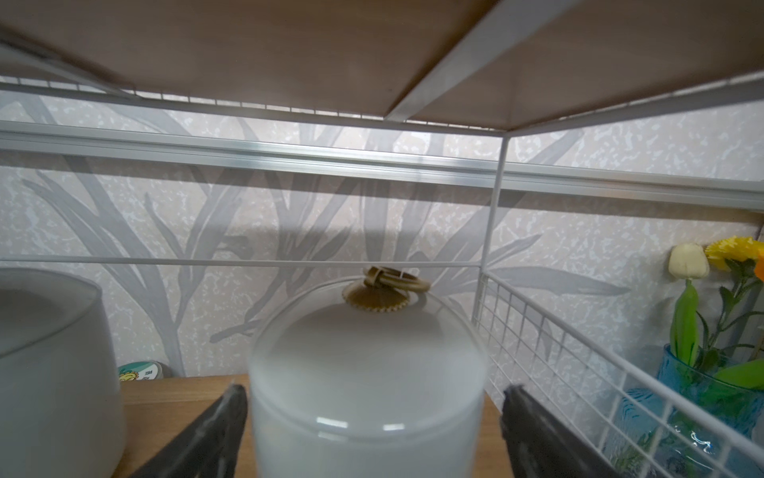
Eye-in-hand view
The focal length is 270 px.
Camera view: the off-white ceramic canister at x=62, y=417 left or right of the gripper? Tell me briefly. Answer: The lateral correction needed for the off-white ceramic canister at x=62, y=417 is to the left.
